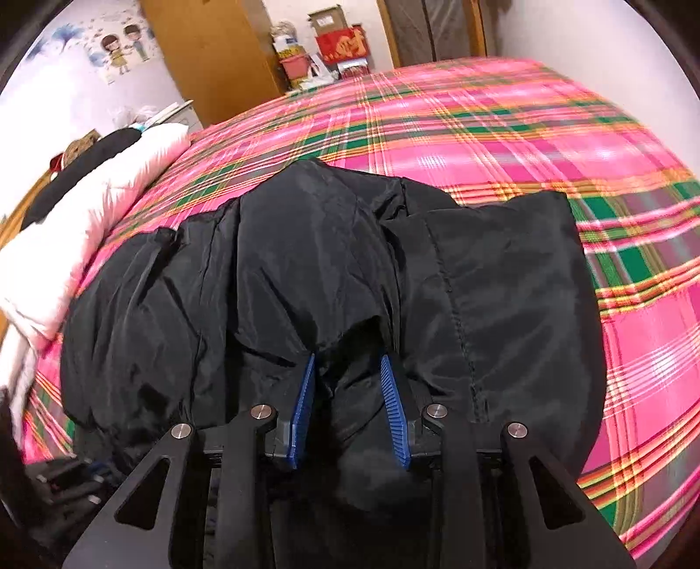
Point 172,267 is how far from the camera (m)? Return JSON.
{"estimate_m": 0.168}
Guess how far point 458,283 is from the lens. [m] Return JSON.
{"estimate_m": 0.126}
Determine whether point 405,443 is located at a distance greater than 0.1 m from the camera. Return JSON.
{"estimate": false}
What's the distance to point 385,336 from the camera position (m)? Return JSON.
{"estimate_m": 0.124}
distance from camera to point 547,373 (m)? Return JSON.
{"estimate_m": 0.094}
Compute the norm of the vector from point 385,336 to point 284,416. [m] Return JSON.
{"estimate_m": 0.063}
